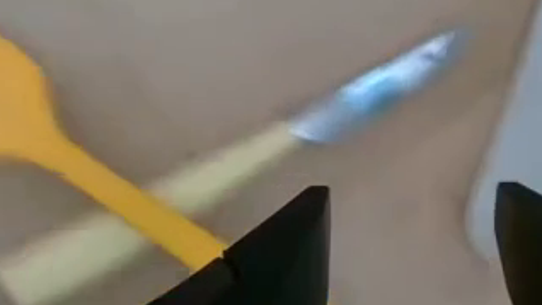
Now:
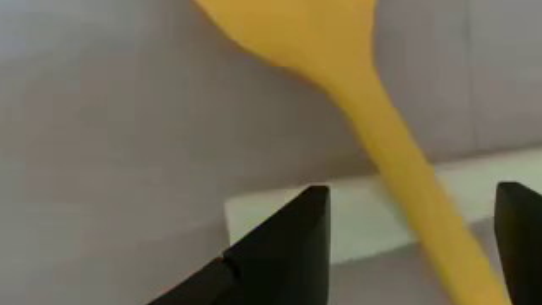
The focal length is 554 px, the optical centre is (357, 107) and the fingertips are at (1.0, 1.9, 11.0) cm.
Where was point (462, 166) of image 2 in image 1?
[169, 174]
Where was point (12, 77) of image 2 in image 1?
out of view
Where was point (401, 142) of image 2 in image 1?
[105, 177]
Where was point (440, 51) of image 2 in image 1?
[125, 102]
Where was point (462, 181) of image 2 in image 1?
[170, 185]
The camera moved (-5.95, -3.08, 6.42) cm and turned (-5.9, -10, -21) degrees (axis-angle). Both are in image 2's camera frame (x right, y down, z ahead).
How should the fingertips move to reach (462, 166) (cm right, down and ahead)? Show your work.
Match in image 1: (169, 174)
Lens distortion: small
With the camera's turn undone = (169, 174) rotated by (5.9, 10, 21) degrees = (269, 65)
Parallax in x = 269 - 462 = -193 px
Pixels from centre = 269 - 357 = -88 px
Depth = (focal length * move right - pixels from centre * move ahead) / parallax = (554 * (-5.95) - (-88) * 6.42) / (-193) = (-3296.3 - (-564.96)) / (-193) = -2731.34 / (-193) = 14.2 cm
Right of the camera = (x - centre x) * depth / focal length = (462 - 357) * 14.2 / 554 = 2.7 cm
Down from the camera = (y - centre y) * depth / focal length = (166 - 107) * 14.2 / 554 = 1.5 cm
Offset = (right, down, depth) - fingertips = (2.7, 1.5, 14.2) - (1.0, 1.9, 11.0) = (1.7, -0.4, 3.2) cm
Between the fingers? no
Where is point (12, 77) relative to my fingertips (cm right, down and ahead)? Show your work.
Match in image 1: out of view, so can't triangulate
Estimated depth: about 11.3 cm
Right of the camera = (x - centre x) * depth / focal length = (12 - 357) * 11.3 / 554 = -7.0 cm
Down from the camera = (y - centre y) * depth / focal length = (77 - 107) * 11.3 / 554 = -0.6 cm
Offset = (right, down, depth) - fingertips = (-7.0, -0.6, 11.3) - (1.0, 1.9, 11.0) = (-8.0, -2.5, 0.3) cm
Between the fingers? no
